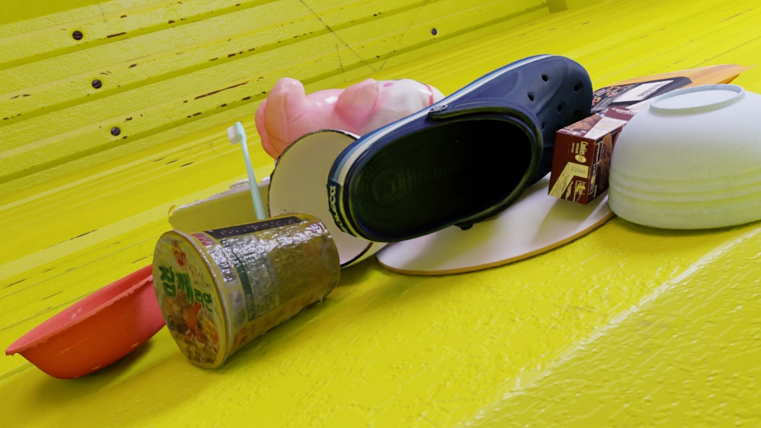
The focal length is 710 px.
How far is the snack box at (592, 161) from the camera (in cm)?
59.1
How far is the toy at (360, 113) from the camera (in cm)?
73.7
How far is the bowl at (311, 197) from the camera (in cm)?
60.2
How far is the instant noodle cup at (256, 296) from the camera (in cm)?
51.9
